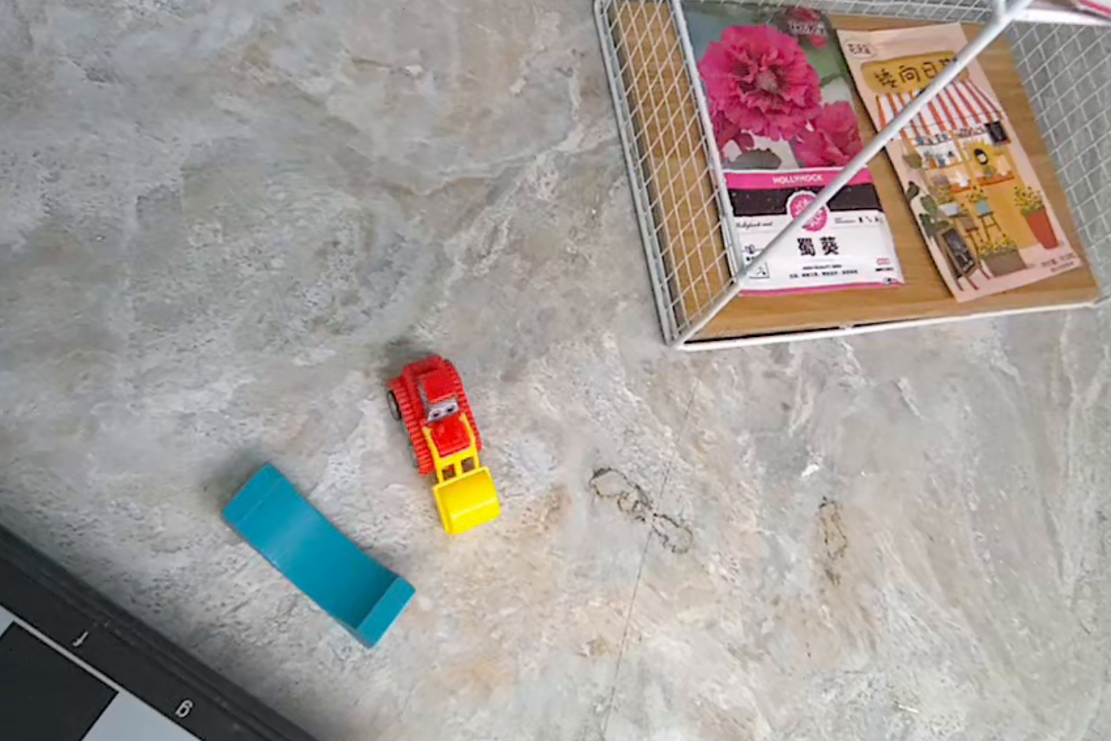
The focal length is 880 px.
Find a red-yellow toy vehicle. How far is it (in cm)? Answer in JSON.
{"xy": [425, 396], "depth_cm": 37.0}
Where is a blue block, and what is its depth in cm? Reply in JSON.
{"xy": [337, 575], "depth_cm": 35.4}
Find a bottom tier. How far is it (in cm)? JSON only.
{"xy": [1043, 63], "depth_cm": 63.7}
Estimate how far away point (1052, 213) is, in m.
0.577
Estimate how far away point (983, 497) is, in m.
0.494
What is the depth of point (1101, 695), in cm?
47.5
